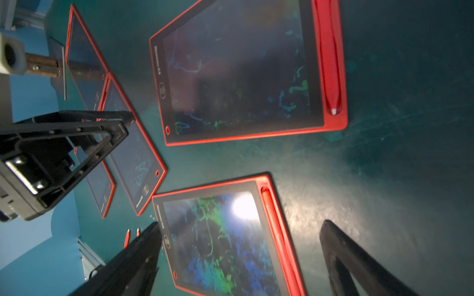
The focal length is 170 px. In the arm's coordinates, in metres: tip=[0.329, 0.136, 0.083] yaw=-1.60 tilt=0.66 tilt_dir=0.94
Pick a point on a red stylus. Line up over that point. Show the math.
Red stylus: pixel (331, 64)
Where the gripper would land: (285, 191)
Error right in the image ≈ 0.033 m
Error up in the image ≈ 0.100 m
Image right, in the arm's axes = (cos(yaw), sin(yaw)) = (cos(-1.60), sin(-1.60)) = (-0.029, -1.000)
Image up, in the arm's axes = (-sin(yaw), cos(yaw)) = (1.000, -0.029)
Move = error right * image right + error up * image up = 0.033 * (-0.029, -1.000) + 0.100 * (1.000, -0.029) = (0.099, -0.036) m
Goal = tip + move = (0.329, 0.136) + (0.099, -0.036) = (0.428, 0.100) m
Length of the move = sqrt(0.099^2 + (-0.036)^2) = 0.105 m
Lined up to begin with (within 0.02 m)? 0.105 >= 0.02, so no
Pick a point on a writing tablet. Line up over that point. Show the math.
Writing tablet: pixel (238, 74)
Where the gripper would land: (285, 191)
Error right in the image ≈ -0.049 m
Error up in the image ≈ 0.105 m
Image right, in the arm's axes = (cos(yaw), sin(yaw)) = (cos(-1.60), sin(-1.60)) = (-0.029, -1.000)
Image up, in the arm's axes = (-sin(yaw), cos(yaw)) = (1.000, -0.029)
Move = error right * image right + error up * image up = -0.049 * (-0.029, -1.000) + 0.105 * (1.000, -0.029) = (0.106, 0.046) m
Goal = tip + move = (0.329, 0.136) + (0.106, 0.046) = (0.435, 0.182) m
Length of the move = sqrt(0.106^2 + 0.046^2) = 0.116 m
Lined up to begin with (within 0.02 m)? 0.116 >= 0.02, so no
